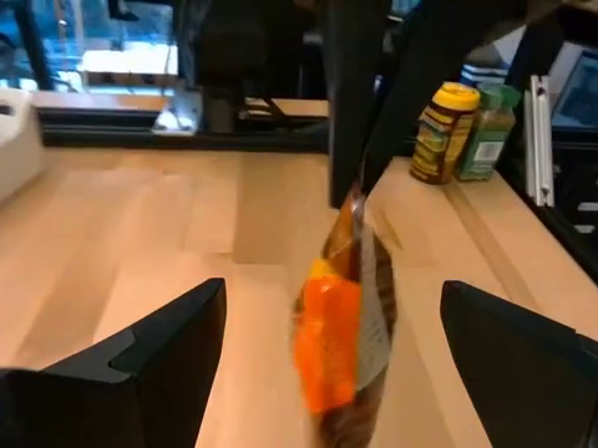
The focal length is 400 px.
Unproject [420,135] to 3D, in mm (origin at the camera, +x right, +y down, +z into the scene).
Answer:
(137, -101, 461)

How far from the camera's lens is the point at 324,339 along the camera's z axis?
0.416 ft

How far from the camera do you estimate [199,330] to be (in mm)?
84

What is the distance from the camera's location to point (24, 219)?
36.9 centimetres

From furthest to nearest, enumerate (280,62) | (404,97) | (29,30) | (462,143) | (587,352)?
(29,30), (280,62), (462,143), (404,97), (587,352)

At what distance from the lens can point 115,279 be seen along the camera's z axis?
32.3cm

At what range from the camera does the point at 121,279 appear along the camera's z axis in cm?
32.3

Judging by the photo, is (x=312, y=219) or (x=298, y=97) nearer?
(x=312, y=219)

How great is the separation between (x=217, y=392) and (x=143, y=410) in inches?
8.38

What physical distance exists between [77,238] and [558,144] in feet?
1.955

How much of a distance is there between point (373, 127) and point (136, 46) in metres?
3.427

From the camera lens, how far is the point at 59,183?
418 millimetres

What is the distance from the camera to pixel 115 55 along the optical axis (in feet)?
9.712

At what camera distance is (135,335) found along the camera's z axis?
0.071m

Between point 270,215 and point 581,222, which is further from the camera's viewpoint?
point 581,222

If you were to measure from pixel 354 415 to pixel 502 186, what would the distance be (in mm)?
440

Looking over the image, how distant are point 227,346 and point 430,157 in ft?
1.019

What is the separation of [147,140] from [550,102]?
0.480m

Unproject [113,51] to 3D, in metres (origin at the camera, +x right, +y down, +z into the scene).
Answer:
(-1.389, -1.294, 2.973)

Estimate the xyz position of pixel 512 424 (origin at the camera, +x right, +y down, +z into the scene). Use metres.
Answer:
(0.041, 0.038, 0.077)

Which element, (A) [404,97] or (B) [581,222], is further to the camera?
(B) [581,222]

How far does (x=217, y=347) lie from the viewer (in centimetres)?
9.7

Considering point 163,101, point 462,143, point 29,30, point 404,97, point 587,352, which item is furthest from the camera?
point 29,30
